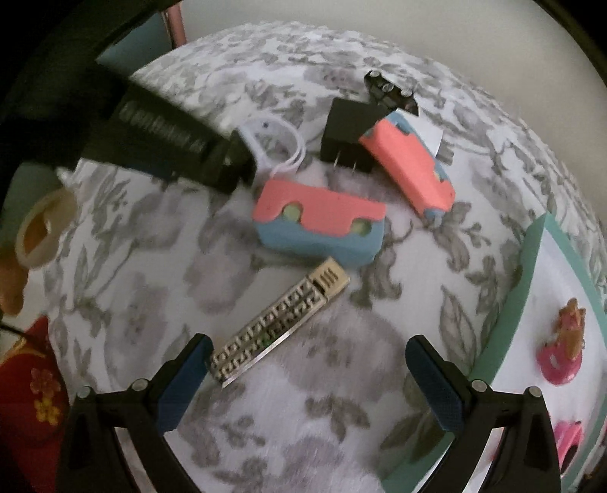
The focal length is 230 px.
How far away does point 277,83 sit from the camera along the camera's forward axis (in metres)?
0.20

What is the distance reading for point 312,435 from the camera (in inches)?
3.90

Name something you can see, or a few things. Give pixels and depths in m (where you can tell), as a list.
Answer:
- teal-rimmed tray (527, 266)
- patterned metal bar (280, 322): 0.101 m

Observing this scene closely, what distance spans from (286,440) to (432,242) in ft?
0.48

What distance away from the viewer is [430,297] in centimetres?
12.3

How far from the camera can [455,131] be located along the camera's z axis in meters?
0.17

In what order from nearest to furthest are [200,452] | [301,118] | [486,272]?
[200,452], [486,272], [301,118]

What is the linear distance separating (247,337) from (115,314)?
109 millimetres

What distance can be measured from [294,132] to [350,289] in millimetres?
120

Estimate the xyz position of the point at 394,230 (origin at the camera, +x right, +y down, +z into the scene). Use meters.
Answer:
(0.054, -0.023, 0.137)

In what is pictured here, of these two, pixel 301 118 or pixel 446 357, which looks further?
pixel 301 118

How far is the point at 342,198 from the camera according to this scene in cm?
12.1

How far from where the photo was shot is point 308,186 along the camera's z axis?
0.12 m

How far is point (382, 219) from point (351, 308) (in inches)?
1.98

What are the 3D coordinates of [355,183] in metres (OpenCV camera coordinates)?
(0.032, -0.057, 0.149)

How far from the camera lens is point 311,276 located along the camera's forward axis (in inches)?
4.26

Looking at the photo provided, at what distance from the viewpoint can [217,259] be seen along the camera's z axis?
13.2 centimetres

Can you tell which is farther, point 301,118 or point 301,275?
point 301,118
